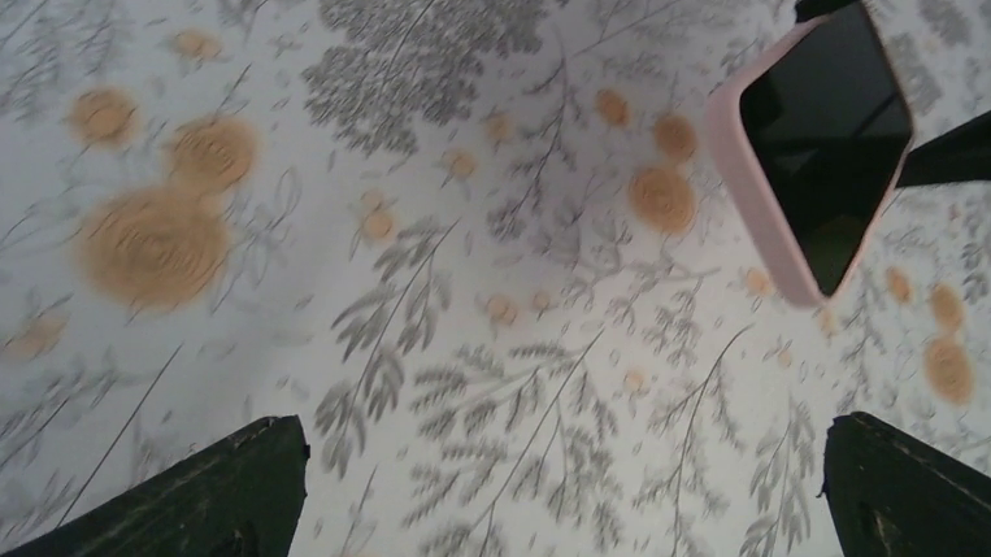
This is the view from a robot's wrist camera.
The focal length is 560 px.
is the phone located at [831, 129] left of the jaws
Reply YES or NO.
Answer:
NO.
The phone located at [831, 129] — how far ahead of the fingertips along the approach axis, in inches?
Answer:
~4.8 in.
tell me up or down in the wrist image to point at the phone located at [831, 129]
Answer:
Up.
